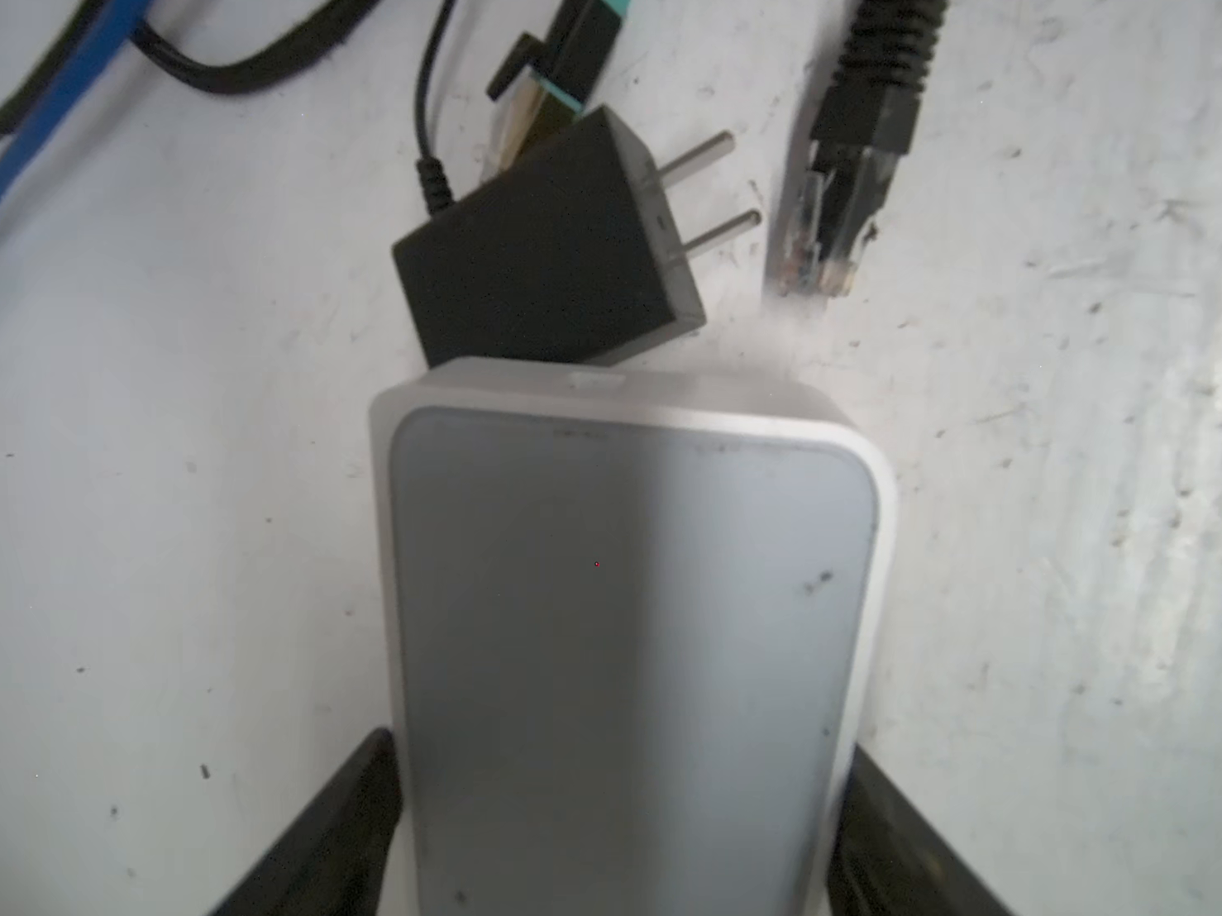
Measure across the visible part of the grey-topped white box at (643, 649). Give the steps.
Actual span ≈ 6.9 cm
Edge pixels: (389, 649), (873, 649)
Span in the image = 873 − 389 = 484 px
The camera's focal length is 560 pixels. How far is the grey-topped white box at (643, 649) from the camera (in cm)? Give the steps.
Depth = focal length × actual span ÷ span in the image = 560 × 6.9 ÷ 484 = 8.0 cm
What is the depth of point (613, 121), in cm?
9.1
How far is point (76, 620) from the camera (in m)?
0.221
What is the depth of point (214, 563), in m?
0.181
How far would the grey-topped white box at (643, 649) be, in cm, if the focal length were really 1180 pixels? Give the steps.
Depth = focal length × actual span ÷ span in the image = 1180 × 6.9 ÷ 484 = 16.8 cm
